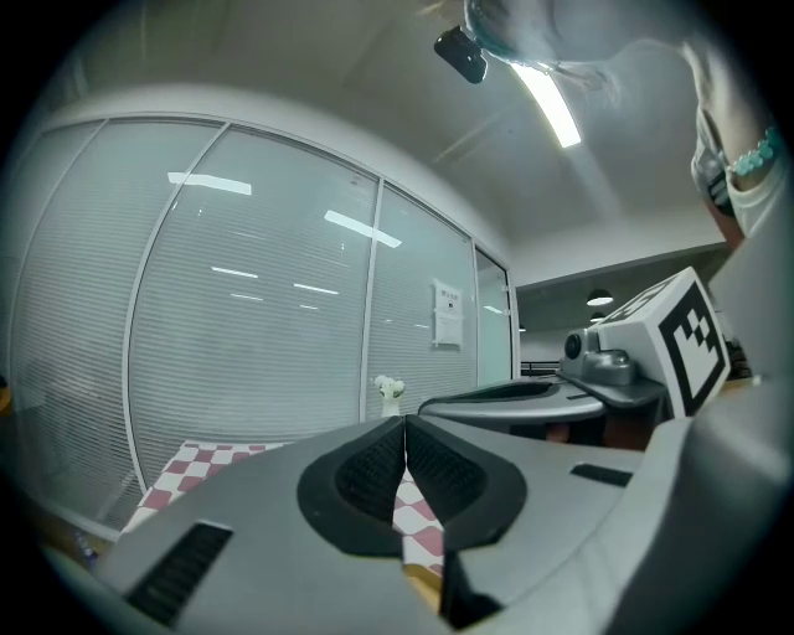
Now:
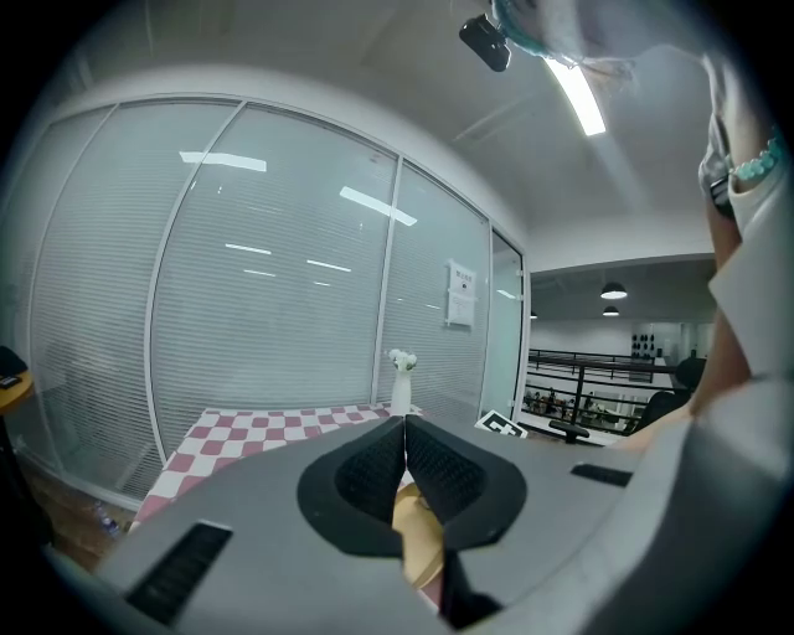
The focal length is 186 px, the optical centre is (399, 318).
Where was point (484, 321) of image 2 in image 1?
[473, 339]
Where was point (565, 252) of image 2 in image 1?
[548, 264]
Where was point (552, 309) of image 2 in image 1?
[540, 320]
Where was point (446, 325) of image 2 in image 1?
[434, 346]
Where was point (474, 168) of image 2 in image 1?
[455, 188]
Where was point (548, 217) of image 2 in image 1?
[530, 232]
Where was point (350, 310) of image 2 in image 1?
[334, 335]
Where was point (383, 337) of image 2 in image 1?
[370, 361]
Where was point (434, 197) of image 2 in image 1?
[417, 218]
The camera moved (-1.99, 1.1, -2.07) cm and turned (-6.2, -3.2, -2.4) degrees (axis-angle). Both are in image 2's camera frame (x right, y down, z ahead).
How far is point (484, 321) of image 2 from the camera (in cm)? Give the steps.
Same point in image 1: (473, 339)
Lens distortion: small
With the camera's turn undone = (473, 339) rotated by (6.2, 3.2, 2.4) degrees = (484, 322)
Disparity in y = 322 − 321 = 1 px, too small to triangulate
Depth ≈ 156.7 cm
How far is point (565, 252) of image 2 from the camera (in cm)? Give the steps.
Same point in image 1: (548, 264)
Lens distortion: too large to triangulate
Depth ≈ 186.2 cm
